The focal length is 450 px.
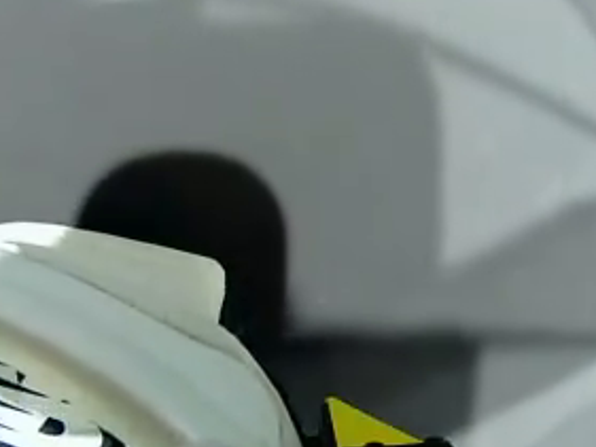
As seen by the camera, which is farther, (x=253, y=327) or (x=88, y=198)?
(x=253, y=327)

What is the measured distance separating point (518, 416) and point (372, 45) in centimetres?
19.8

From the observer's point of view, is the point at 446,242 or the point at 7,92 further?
the point at 446,242

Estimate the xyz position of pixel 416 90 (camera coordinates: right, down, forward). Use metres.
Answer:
(0.046, -0.052, 0.166)

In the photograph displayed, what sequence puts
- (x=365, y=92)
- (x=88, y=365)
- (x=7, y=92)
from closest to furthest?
(x=88, y=365) → (x=7, y=92) → (x=365, y=92)

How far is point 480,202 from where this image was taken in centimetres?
18.0

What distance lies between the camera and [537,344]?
20.1cm

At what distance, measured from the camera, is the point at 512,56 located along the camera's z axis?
17.9cm

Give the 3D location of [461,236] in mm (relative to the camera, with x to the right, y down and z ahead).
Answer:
(68, 5, 178)

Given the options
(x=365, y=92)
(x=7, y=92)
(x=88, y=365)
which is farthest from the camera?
(x=365, y=92)

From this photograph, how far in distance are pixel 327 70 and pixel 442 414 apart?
157 mm

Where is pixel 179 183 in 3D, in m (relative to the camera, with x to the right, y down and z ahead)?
(-0.039, -0.013, 0.144)

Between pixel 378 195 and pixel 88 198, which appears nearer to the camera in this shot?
pixel 88 198

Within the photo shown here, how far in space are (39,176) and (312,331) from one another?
111mm

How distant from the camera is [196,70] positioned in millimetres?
142

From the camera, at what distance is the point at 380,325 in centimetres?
17.2

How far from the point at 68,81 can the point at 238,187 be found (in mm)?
69

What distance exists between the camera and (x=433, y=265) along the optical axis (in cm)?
17.6

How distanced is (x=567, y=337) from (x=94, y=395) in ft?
0.757

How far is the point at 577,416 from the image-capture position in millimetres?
224

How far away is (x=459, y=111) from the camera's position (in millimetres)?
172

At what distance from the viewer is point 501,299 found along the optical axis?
0.622 ft

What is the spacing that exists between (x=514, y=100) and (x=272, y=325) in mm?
143
